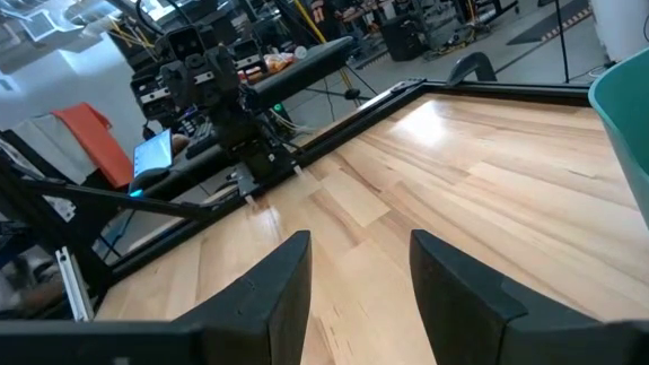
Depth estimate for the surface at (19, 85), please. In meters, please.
3.791 m.

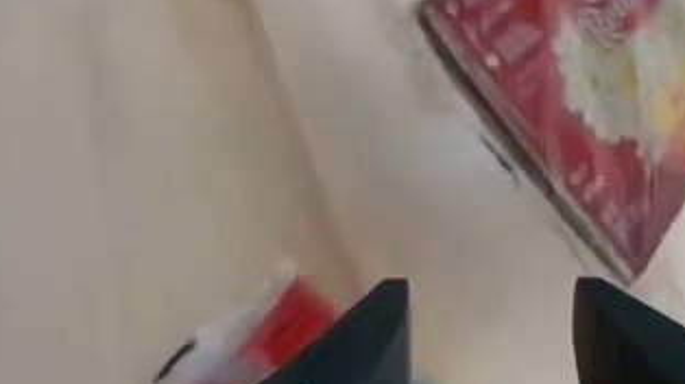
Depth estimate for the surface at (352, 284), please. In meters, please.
0.259 m.

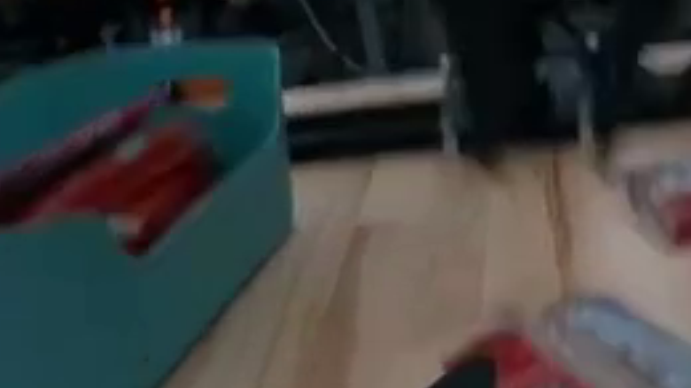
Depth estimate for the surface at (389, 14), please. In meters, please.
3.292 m.

